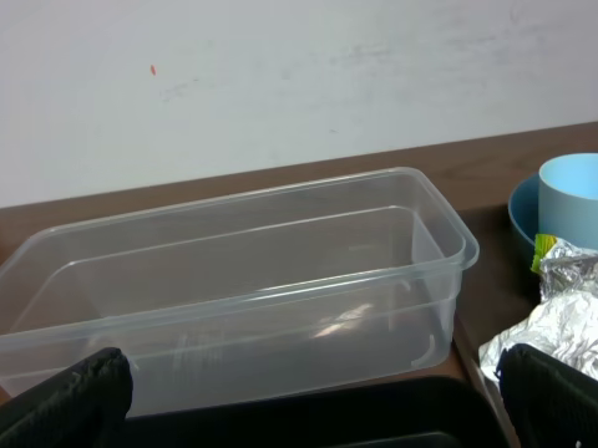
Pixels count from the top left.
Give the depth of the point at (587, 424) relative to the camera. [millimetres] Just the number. 66
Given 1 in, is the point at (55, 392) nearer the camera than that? No
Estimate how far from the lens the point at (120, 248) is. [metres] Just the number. 0.324
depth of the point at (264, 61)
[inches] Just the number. 21.0
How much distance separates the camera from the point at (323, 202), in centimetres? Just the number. 30.5
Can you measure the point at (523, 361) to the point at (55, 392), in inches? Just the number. 3.6
